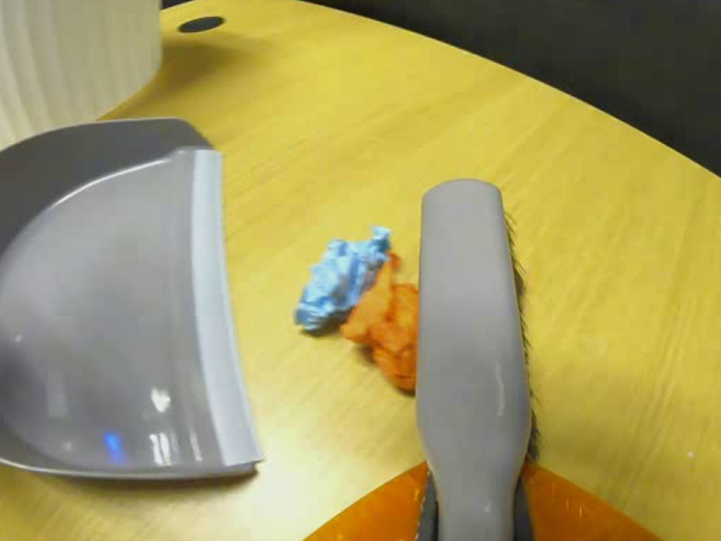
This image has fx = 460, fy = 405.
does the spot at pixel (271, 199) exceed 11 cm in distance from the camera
yes
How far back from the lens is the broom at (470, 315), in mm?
136 mm
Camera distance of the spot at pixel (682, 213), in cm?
27.2 cm
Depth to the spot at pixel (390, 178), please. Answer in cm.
27.3 cm
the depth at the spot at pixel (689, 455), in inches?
6.1 in
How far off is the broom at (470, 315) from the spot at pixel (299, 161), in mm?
188 mm
